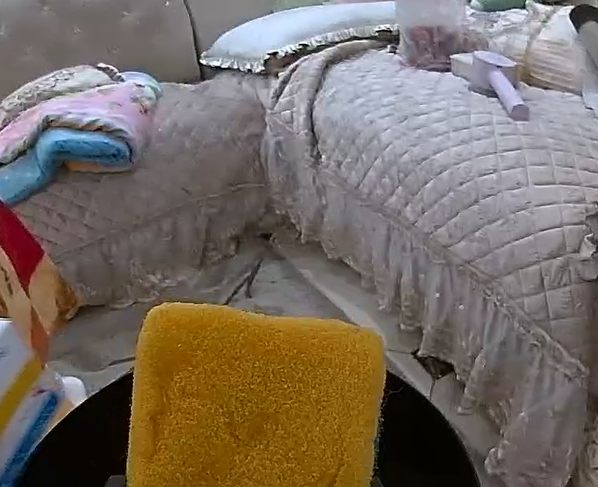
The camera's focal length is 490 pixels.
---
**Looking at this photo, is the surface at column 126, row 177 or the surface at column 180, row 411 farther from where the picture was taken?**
The surface at column 126, row 177.

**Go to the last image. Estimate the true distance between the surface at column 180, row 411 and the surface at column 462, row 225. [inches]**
23.2 inches.

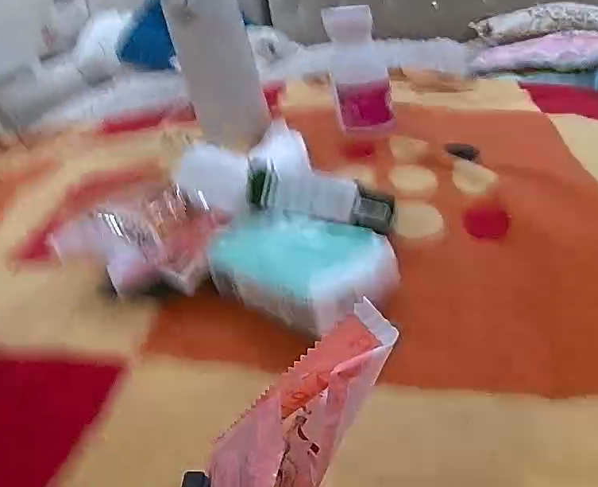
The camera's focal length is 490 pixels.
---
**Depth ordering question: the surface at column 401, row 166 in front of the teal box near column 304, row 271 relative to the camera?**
No.

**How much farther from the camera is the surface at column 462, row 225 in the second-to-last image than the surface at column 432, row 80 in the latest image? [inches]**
4.2 inches.

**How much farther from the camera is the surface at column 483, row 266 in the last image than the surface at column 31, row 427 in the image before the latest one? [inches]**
3.1 inches.

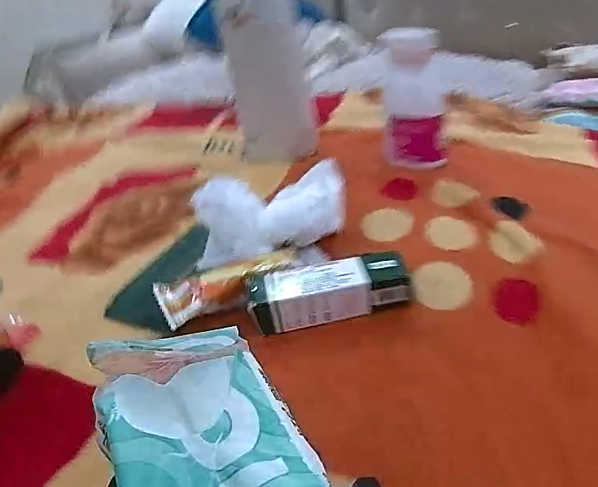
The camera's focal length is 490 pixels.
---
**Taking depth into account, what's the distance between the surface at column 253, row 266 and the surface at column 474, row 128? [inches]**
12.0 inches.

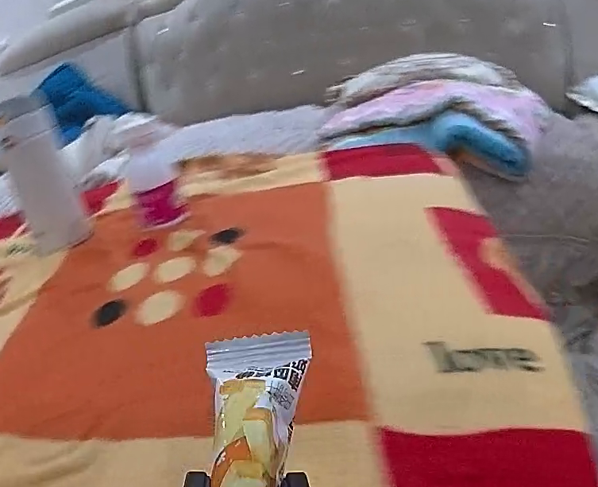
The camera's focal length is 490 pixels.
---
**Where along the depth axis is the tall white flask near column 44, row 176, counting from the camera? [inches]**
17.7 inches.

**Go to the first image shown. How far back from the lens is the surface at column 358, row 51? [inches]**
48.4 inches.

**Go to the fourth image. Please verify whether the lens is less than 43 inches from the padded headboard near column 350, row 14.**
No.

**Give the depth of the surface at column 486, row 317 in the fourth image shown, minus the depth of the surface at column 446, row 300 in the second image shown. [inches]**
2.2 inches.

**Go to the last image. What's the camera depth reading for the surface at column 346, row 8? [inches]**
57.4 inches.

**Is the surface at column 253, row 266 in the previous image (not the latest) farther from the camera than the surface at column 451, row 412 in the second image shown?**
Yes.

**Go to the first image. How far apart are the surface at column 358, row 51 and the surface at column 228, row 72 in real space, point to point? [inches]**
19.0 inches.

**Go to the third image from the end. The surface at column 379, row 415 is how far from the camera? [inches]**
6.3 inches.

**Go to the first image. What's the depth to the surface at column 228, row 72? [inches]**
60.2 inches.

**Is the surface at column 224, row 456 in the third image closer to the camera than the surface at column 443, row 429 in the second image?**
Yes.

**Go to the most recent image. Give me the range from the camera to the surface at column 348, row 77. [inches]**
60.9 inches.

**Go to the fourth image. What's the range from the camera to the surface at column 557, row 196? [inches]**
38.9 inches.

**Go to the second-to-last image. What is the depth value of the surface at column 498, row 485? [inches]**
5.7 inches.

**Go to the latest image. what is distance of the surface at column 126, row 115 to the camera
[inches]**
62.1 inches.

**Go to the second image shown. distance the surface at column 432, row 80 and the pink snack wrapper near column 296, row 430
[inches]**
20.5 inches.

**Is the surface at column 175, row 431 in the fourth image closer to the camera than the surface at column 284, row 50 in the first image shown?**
Yes.

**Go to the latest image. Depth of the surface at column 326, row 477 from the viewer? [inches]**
6.8 inches.

